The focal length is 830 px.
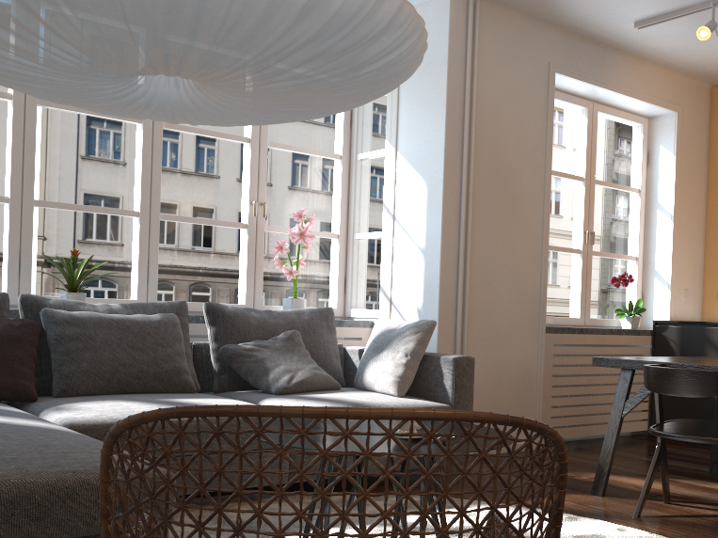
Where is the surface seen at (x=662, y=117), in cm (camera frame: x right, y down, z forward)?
(236, -118, 647)

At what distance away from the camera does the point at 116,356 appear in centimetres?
383

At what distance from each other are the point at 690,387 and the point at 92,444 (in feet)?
7.55

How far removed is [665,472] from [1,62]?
3175mm

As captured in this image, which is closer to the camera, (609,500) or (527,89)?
(609,500)

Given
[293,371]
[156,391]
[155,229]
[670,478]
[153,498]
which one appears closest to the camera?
[153,498]

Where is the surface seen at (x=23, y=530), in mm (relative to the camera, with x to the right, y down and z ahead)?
(-802, 627, 1993)

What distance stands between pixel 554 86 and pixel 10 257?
3.47m

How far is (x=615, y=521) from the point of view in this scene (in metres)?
3.44

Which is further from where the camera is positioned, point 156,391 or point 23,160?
point 23,160

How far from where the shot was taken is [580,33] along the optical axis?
18.5 feet

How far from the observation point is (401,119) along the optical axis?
17.3 feet

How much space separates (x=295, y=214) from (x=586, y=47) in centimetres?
234

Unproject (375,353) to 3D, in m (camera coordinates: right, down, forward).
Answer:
(0.09, 0.45, 4.43)

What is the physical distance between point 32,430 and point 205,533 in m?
1.76

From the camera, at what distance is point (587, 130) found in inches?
240

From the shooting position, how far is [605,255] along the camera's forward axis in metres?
6.22

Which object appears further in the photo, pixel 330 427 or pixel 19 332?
pixel 19 332

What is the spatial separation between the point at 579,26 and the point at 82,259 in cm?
5071

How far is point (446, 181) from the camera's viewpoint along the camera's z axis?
4.94 metres

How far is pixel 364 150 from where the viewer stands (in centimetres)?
3265

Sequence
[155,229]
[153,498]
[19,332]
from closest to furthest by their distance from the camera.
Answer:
1. [153,498]
2. [19,332]
3. [155,229]

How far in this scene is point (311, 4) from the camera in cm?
195
